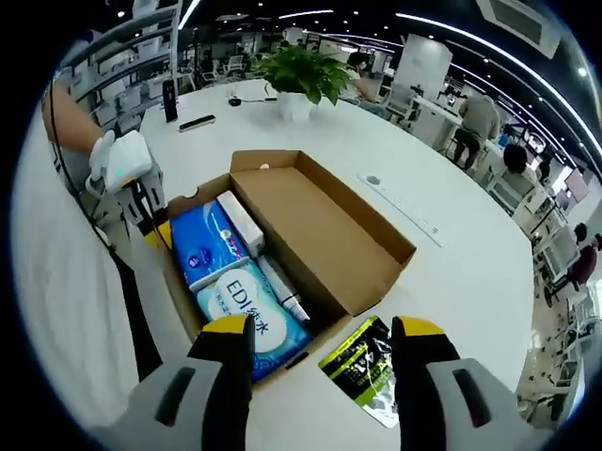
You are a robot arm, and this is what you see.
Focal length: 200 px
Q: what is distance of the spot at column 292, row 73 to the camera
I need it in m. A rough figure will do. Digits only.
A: 0.50
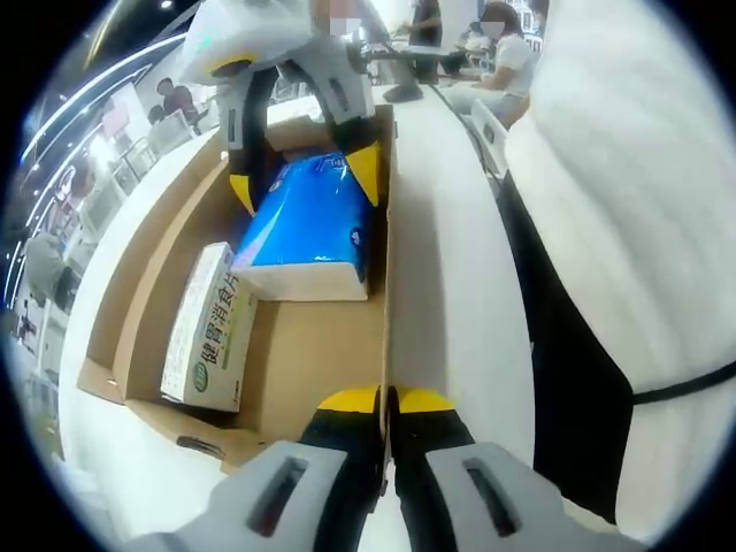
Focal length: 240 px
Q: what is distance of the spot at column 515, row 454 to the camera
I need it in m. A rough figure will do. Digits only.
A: 0.12
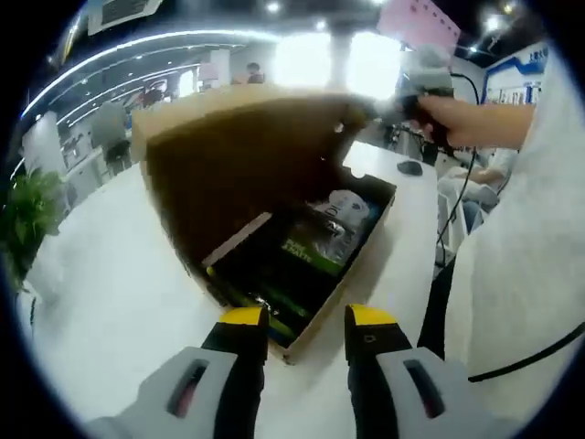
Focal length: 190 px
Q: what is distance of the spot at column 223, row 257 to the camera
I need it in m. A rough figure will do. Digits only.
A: 0.20
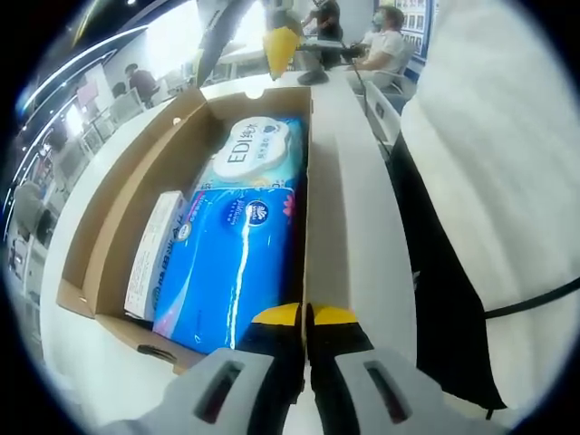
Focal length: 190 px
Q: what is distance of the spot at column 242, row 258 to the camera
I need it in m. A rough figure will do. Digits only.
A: 0.12
